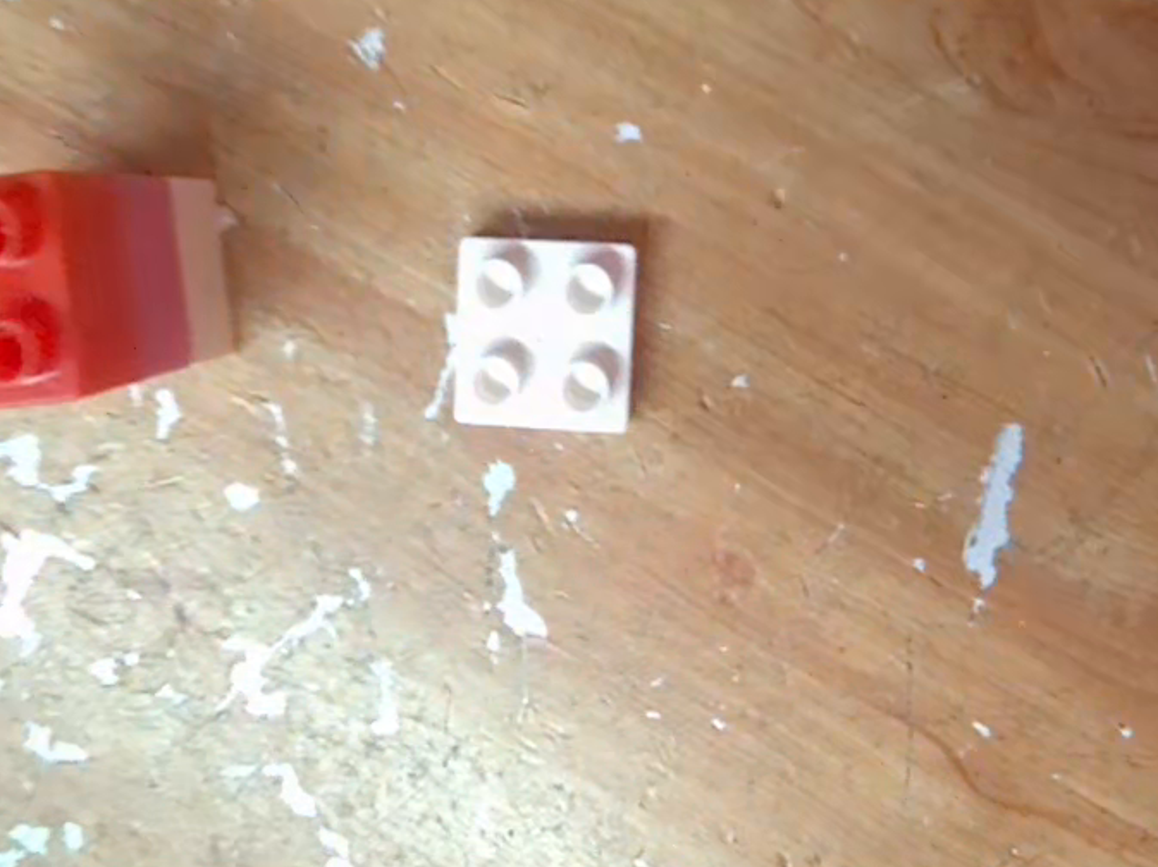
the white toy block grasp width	0.032 m.
